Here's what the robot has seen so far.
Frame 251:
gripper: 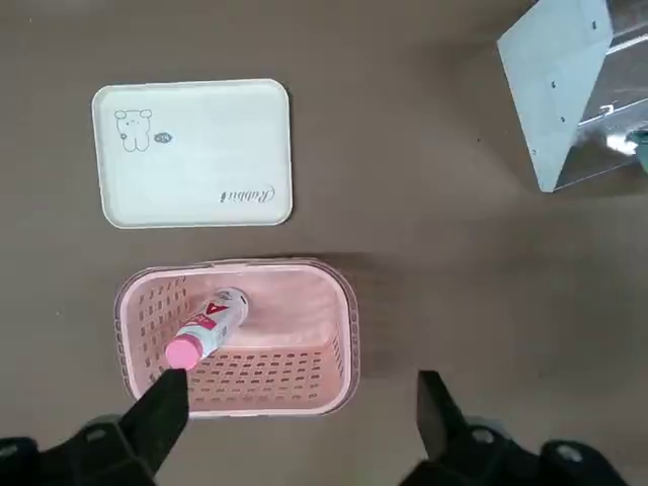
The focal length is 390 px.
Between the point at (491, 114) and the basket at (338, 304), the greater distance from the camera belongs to the point at (491, 114).
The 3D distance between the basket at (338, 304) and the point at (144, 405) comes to 0.373 m.
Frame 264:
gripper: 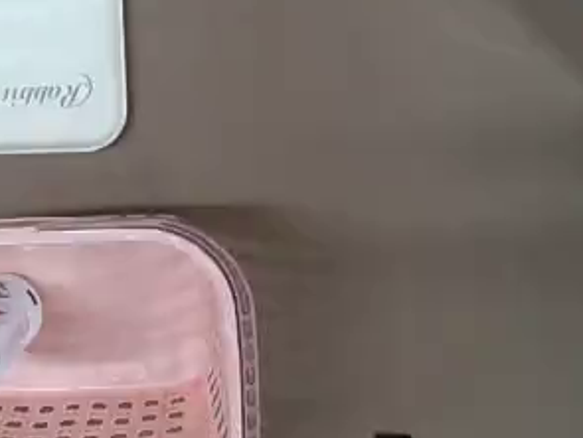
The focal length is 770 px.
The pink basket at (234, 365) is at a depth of 0.472 m.
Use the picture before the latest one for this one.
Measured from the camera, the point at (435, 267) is 0.632 m away.
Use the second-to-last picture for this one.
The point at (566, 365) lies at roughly 0.647 m from the camera.
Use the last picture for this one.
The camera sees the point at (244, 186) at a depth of 0.630 m.
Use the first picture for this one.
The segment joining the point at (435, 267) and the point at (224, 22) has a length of 0.500 m.
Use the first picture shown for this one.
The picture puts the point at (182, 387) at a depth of 0.141 m.
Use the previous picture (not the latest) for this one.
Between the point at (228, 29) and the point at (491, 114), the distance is 0.420 m.
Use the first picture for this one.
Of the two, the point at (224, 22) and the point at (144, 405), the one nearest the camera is the point at (144, 405).
